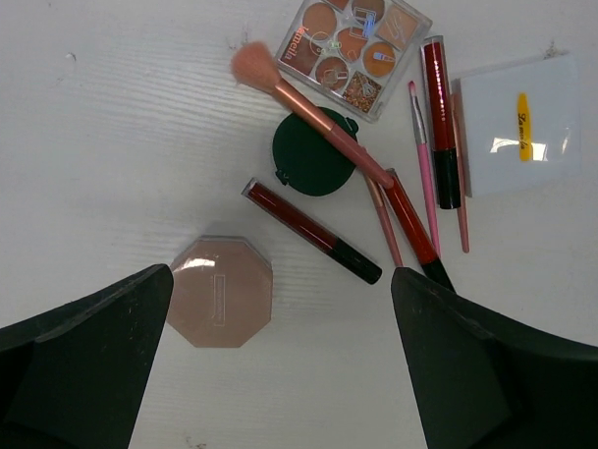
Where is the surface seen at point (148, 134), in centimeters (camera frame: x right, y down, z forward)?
(-8.8, -5.3, 22.4)

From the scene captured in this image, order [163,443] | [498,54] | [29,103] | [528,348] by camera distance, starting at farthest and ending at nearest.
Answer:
[163,443], [498,54], [29,103], [528,348]

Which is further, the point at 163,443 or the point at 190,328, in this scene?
the point at 163,443

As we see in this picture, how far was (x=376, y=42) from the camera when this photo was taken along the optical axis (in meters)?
0.223

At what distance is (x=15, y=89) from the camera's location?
21.1cm

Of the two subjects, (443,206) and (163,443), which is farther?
(163,443)

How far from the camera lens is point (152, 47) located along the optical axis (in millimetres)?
214

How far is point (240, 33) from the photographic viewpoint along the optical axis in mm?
217

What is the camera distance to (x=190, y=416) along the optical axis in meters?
0.267

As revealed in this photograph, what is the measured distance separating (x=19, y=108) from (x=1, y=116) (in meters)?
0.011

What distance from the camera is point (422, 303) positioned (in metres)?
0.115

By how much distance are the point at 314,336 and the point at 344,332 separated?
0.021m

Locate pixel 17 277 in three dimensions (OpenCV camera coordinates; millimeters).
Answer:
(-175, 33, 233)

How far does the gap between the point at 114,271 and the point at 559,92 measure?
297 millimetres

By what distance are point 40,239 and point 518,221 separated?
0.309 metres

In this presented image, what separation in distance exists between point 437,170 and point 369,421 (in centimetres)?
19.0

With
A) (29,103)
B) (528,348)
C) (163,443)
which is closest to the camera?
(528,348)

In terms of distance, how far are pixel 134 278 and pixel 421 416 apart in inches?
3.96

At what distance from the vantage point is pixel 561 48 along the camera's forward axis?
23.9 cm

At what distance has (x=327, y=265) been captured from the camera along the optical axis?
25.3cm

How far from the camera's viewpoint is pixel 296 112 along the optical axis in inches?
8.72

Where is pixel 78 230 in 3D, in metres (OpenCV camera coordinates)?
(-0.135, 0.004, 0.231)

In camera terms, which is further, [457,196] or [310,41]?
[457,196]
